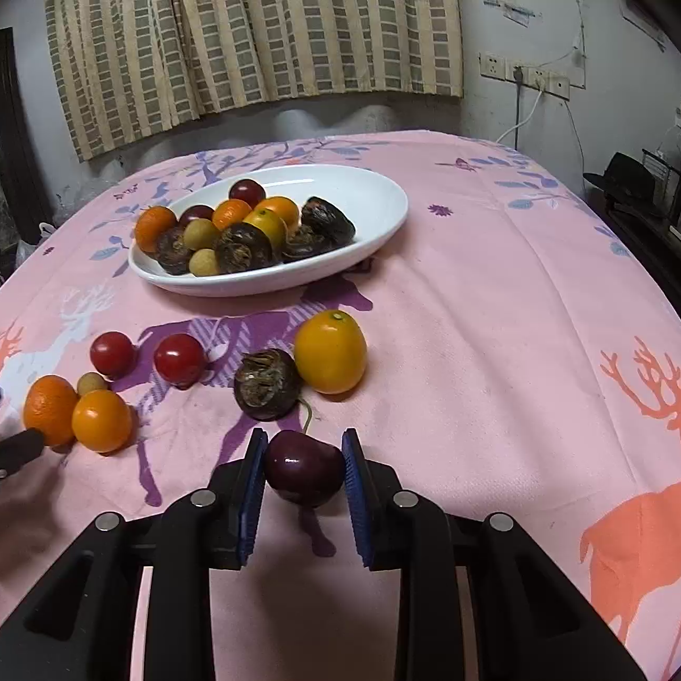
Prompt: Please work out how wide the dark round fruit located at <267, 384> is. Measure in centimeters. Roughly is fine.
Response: 3 centimeters

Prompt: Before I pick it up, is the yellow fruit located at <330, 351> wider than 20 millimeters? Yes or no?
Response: yes

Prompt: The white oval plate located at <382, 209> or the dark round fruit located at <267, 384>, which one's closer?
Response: the dark round fruit

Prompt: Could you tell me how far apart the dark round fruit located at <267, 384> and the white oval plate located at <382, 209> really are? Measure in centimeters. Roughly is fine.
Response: 21 centimeters

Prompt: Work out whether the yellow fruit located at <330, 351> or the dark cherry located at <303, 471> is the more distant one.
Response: the yellow fruit

